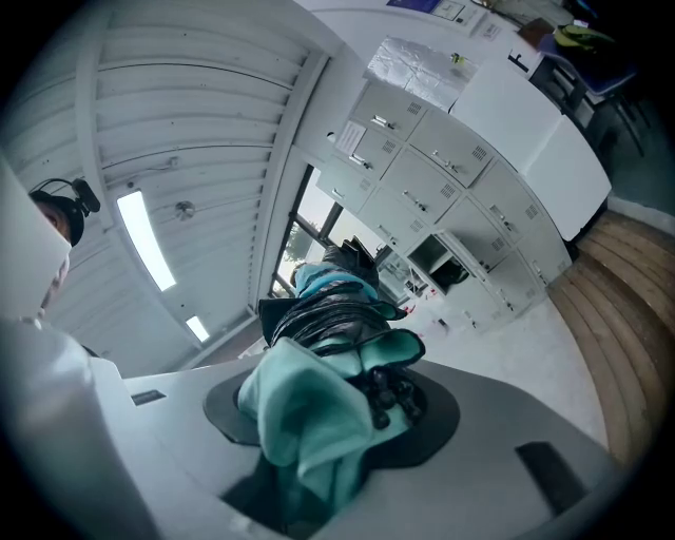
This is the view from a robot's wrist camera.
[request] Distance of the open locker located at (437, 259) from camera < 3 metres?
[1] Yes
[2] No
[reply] 1
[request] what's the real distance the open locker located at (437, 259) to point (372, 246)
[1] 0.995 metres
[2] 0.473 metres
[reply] 1
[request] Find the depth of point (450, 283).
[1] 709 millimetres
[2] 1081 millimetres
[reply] 2
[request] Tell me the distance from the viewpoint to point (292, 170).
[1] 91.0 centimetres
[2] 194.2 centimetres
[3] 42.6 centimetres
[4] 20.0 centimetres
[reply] 2
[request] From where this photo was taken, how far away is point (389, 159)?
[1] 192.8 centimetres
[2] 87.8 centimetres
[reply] 2
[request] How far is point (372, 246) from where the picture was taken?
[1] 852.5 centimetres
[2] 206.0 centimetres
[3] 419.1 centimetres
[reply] 2
